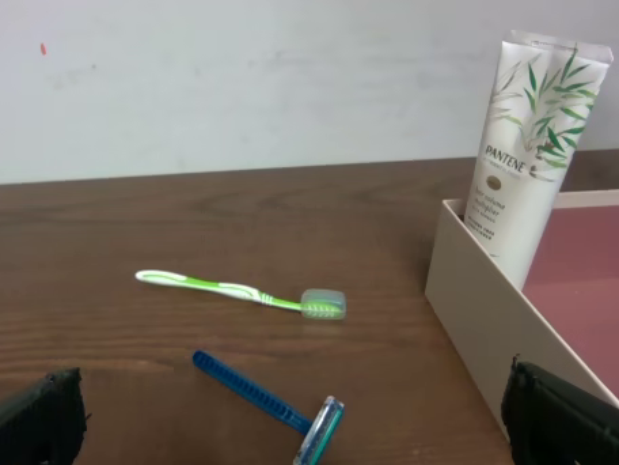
how much the gripper must go left-right, up-down and front-back for touching the white Pantene tube seen at x=551, y=68? Tell me briefly.
Answer: 155 millimeters right, 46 millimeters up and 200 millimeters forward.
What's the left-right, up-down, front-back correction to get the jaws on the blue razor seen at x=316, y=430? Tell me briefly.
Answer: The fingertips need to go 19 millimeters right, 146 millimeters down and 110 millimeters forward.
Is the green toothbrush seen at x=323, y=303 right of the gripper or left of it? Tell me briefly.
Answer: I'd say right.
How much more must the gripper move forward for its fingers to be level with the green toothbrush seen at x=323, y=303? Tell me briefly.
Answer: Around 223 millimeters forward.
